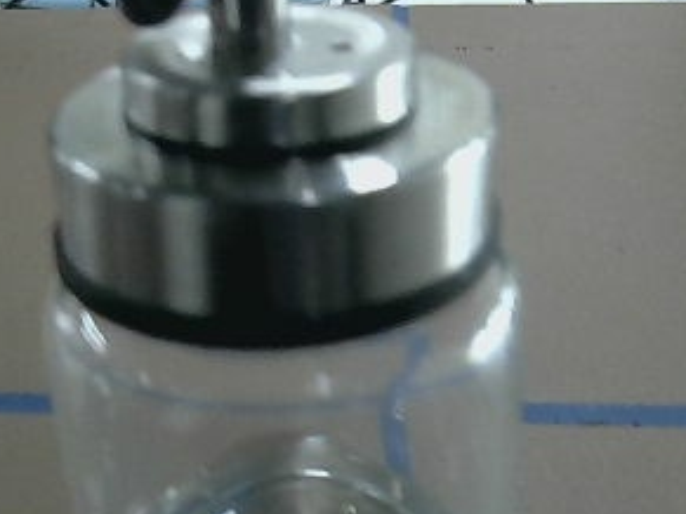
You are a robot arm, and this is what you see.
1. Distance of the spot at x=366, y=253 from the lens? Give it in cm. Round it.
12 cm.
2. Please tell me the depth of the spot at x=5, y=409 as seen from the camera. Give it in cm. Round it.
34 cm.
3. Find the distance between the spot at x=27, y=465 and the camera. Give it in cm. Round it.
32 cm.
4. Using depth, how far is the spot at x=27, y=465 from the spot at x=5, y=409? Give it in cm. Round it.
3 cm.
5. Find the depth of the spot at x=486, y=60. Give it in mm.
601 mm.
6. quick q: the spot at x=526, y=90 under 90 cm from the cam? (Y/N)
Y.
